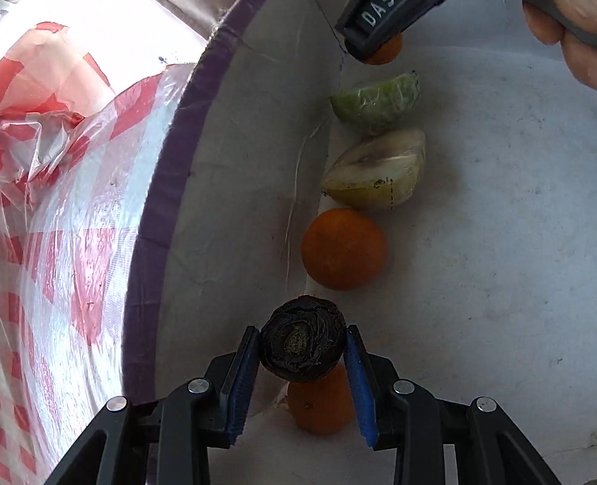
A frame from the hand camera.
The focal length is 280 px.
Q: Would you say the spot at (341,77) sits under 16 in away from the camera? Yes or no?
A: Yes.
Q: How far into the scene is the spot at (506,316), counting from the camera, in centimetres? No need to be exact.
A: 11 cm.
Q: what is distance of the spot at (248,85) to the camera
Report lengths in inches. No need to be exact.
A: 5 in.
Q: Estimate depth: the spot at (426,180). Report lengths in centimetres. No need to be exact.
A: 15 cm.
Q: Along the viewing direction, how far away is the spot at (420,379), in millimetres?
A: 128 mm.
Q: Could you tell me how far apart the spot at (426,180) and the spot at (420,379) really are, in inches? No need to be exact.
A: 5 in.
